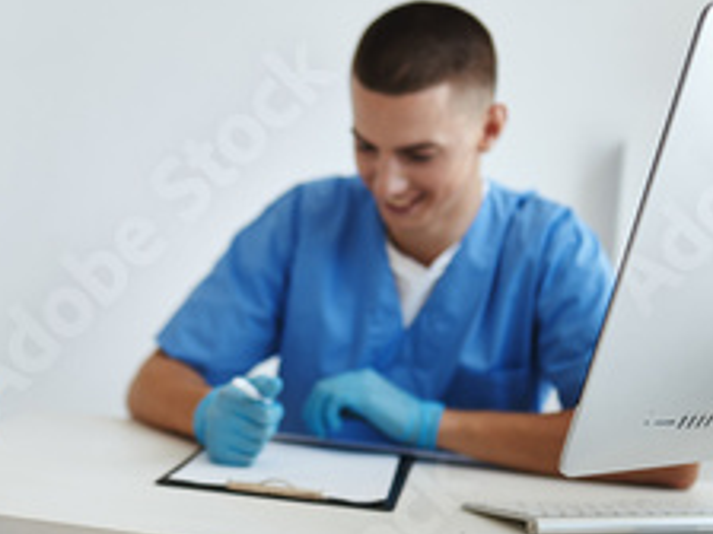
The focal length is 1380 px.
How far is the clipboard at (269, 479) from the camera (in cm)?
149.6
